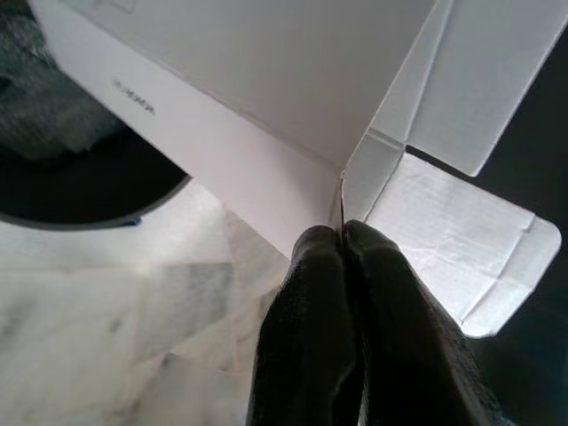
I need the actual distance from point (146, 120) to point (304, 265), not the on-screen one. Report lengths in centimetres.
16.9cm
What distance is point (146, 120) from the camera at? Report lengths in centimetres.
20.5cm
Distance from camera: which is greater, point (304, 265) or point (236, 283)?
point (236, 283)
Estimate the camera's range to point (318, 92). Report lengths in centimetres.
10.9cm
